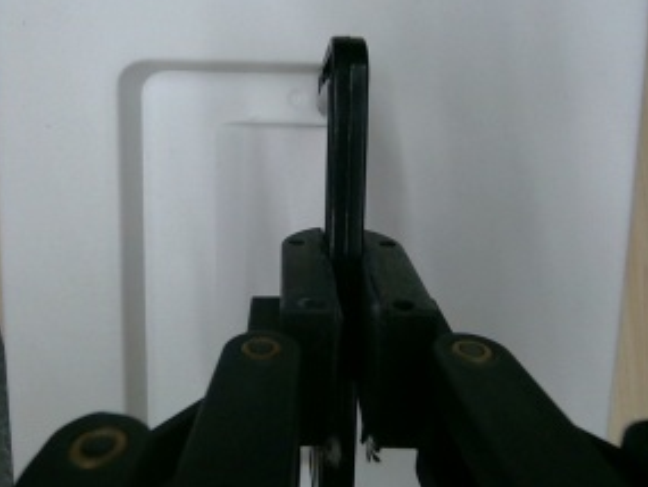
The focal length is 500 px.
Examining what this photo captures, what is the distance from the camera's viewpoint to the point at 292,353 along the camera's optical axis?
2.81 inches

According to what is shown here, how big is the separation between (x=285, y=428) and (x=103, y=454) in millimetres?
21

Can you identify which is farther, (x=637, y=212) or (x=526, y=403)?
(x=637, y=212)

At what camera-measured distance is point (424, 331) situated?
7.8cm

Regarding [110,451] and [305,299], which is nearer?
[110,451]

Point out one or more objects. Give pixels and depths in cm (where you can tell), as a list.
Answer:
- lid (514, 187)
- thin black handle (346, 130): 9.1 cm

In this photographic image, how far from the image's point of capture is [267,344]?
0.074m

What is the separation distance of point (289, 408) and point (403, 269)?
40mm

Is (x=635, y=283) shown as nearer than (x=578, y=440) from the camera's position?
No

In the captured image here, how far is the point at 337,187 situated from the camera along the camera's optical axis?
0.093 metres

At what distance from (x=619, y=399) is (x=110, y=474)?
41.3 cm

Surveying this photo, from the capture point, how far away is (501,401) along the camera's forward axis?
6.4 centimetres

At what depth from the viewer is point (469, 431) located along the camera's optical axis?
62 mm

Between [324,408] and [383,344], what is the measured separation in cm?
1.4

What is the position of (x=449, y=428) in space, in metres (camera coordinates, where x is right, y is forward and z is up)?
(0.016, 0.067, -0.024)

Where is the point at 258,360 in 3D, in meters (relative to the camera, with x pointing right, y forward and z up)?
(-0.009, 0.070, -0.017)

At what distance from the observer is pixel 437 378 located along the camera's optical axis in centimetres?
7.3

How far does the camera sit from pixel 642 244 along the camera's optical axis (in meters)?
0.366
